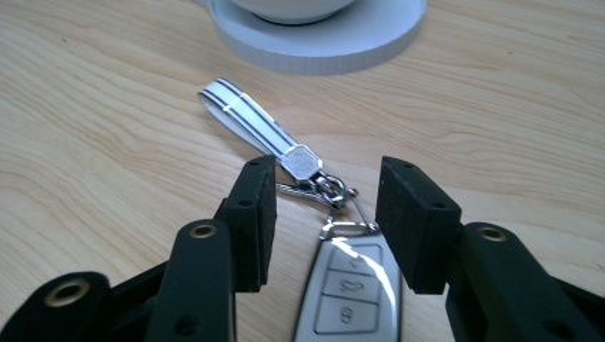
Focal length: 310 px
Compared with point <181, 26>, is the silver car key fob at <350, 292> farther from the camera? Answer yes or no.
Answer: No.
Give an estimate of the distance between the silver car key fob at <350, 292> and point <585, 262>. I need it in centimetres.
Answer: About 11.3 cm apart.
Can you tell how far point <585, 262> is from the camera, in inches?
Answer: Roughly 5.5 in from the viewpoint.
